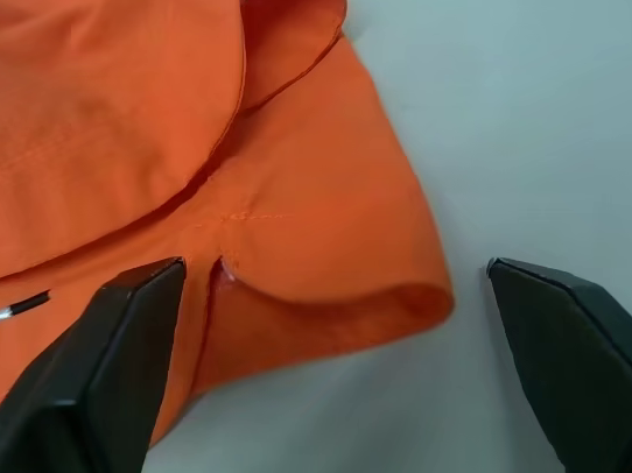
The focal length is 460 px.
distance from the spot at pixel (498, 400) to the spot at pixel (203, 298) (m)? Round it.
about 0.07 meters
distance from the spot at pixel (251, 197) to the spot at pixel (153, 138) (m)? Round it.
about 0.04 meters
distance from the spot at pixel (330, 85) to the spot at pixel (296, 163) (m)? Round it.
about 0.03 meters
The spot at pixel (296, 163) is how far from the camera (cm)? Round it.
about 11 centimeters
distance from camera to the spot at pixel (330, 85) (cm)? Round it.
about 13 centimeters
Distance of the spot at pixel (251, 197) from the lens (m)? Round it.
about 0.11 meters
